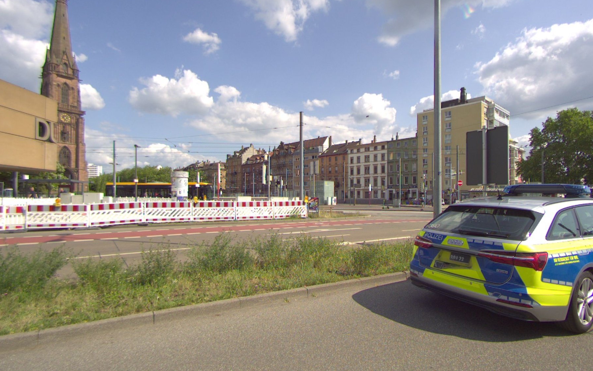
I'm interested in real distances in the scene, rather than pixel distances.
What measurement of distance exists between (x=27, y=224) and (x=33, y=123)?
36.5 ft

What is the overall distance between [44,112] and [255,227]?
18.3m

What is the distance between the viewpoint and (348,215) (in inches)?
810

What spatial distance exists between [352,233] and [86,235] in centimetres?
921

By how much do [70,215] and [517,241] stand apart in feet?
75.3

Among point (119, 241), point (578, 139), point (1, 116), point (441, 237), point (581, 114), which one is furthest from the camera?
point (581, 114)

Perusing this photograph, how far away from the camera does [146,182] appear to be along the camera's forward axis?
3761 cm

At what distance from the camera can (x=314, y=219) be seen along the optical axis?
59.5 feet

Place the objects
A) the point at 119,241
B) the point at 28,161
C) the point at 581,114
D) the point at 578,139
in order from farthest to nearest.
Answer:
the point at 581,114
the point at 578,139
the point at 28,161
the point at 119,241

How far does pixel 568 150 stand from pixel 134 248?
8328cm

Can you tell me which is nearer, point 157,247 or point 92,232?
point 157,247

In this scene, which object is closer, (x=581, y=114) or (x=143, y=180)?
(x=143, y=180)

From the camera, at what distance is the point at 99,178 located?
69.8 meters

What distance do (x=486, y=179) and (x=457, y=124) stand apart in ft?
251

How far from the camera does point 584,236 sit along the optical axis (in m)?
3.70

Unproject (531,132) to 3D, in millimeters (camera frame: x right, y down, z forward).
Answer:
(54921, -11986, 74377)

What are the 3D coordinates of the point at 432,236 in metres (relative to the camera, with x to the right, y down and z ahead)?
(1.67, 0.60, 3.92)

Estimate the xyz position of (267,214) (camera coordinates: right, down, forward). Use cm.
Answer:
(-160, 156, 1786)

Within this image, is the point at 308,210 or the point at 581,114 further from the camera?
the point at 581,114

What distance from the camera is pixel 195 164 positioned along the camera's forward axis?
3551 centimetres

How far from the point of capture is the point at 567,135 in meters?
63.9

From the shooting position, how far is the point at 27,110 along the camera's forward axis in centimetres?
2074

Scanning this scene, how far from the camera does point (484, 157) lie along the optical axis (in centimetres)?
932
